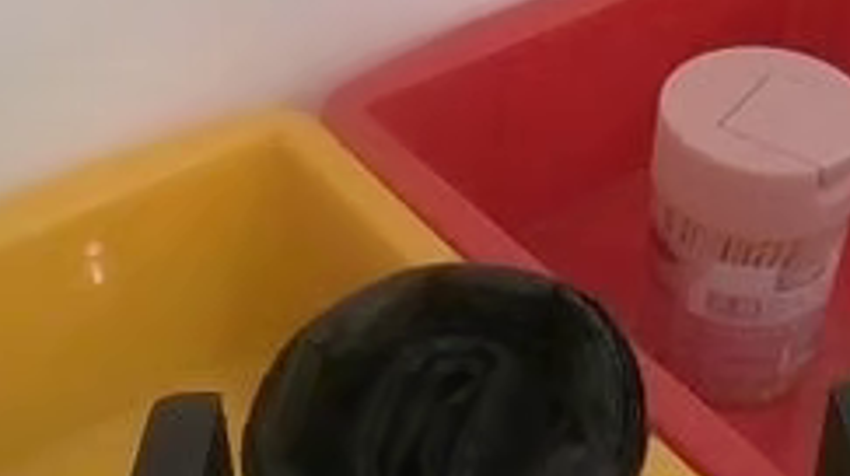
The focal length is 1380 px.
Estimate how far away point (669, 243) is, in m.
0.33
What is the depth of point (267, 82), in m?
0.35
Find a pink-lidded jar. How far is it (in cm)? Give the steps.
Location: (764, 127)
Edges: (656, 207), (841, 245)
Span in the image = √((841 − 656)² + (245 − 207)²) = 189 px
Physical span ≈ 4.4 cm
Distance = focal length × physical span / span in the image = 1380 × 4.4 / 189 = 32.1 cm
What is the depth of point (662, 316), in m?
0.35
